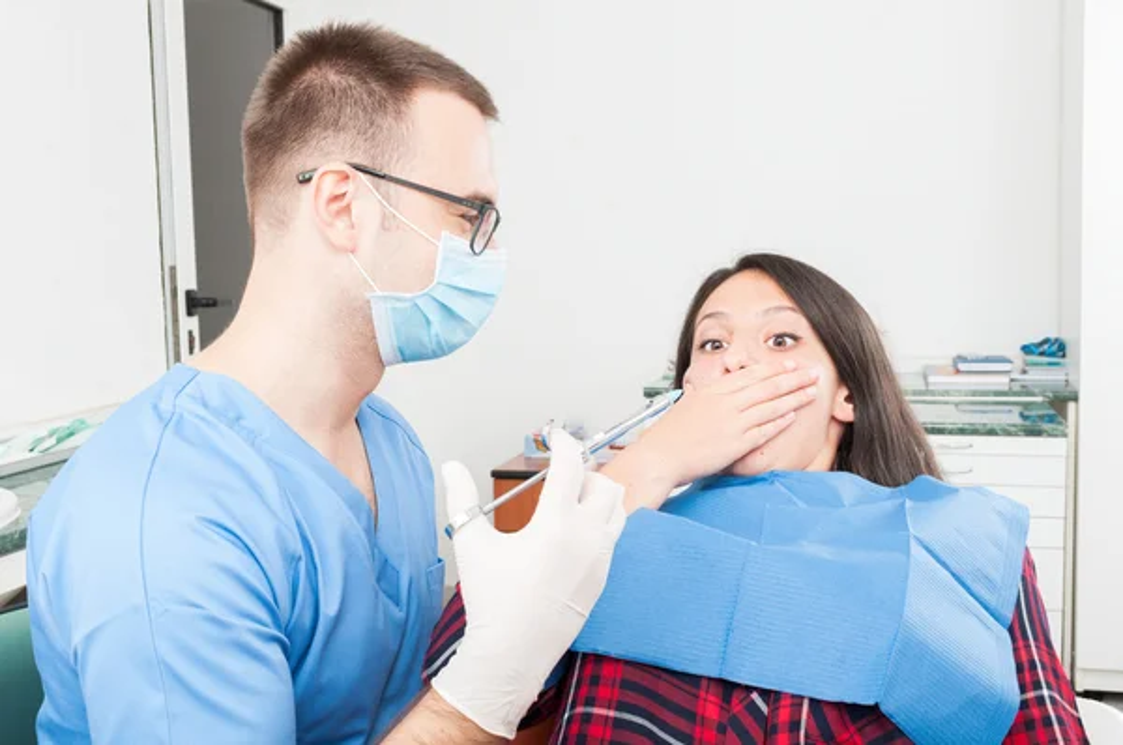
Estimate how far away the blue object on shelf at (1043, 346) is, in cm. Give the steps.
Endpoints: (1019, 347), (1067, 349)
Actual size ≈ 15.4 cm
Size in pixels = √((1067 - 1019)² + (349 - 347)²) = 48 px
Focal length ≈ 1030 px
Depth = focal length × actual size / size in pixels = 1030 × 15.4 / 48 = 330.5 cm
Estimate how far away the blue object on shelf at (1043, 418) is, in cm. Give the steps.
Endpoints: (1019, 417), (1061, 417)
Actual size ≈ 12.0 cm
Size in pixels = 1061 - 1019 = 42 px
Depth = focal length × actual size / size in pixels = 1030 × 12.0 / 42 = 294.3 cm
